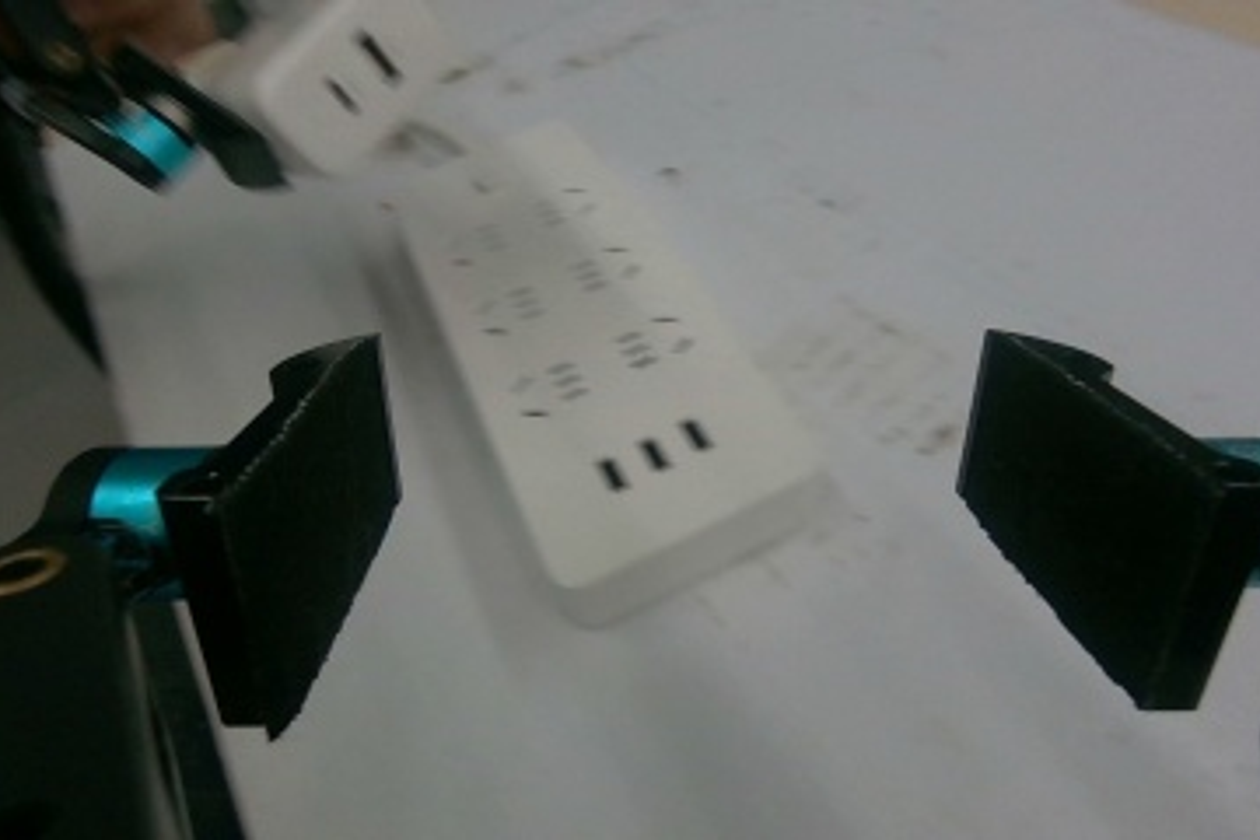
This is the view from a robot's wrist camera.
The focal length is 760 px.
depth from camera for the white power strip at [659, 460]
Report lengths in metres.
Approximately 0.222 metres.

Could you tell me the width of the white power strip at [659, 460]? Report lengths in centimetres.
Approximately 8.5 centimetres.

